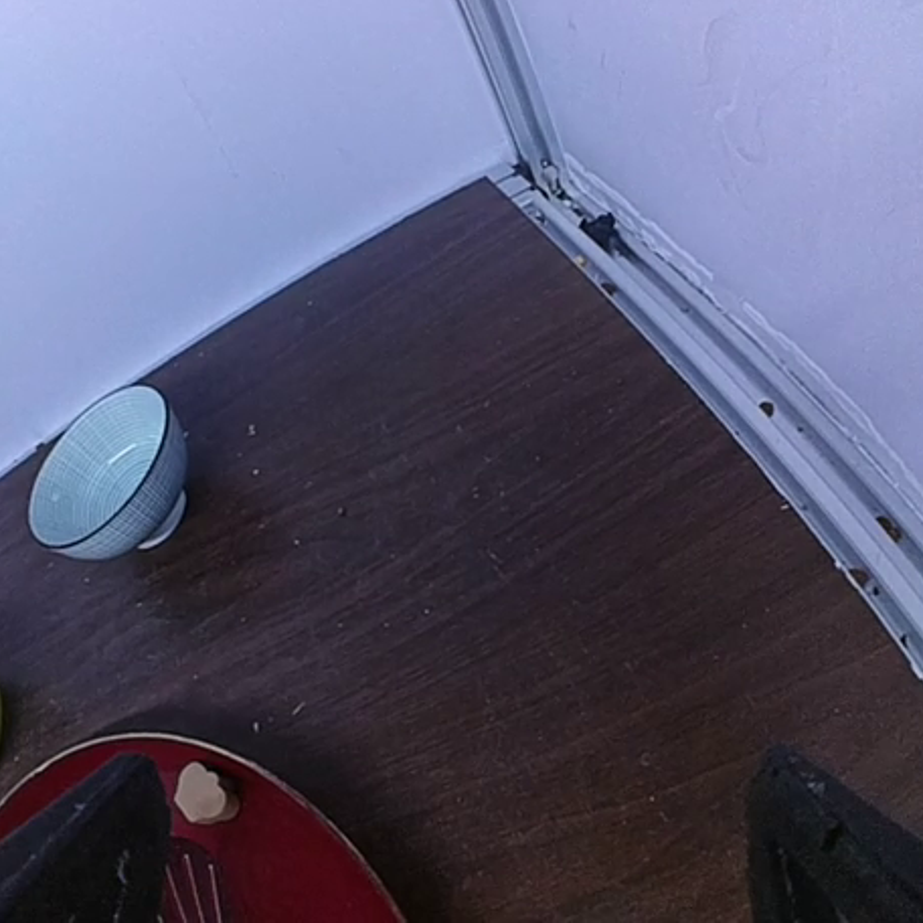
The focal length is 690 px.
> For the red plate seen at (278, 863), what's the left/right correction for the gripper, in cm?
Roughly 6.9 cm left for the red plate seen at (278, 863).
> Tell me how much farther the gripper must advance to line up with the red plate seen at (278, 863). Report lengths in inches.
Estimated 3.3 in.
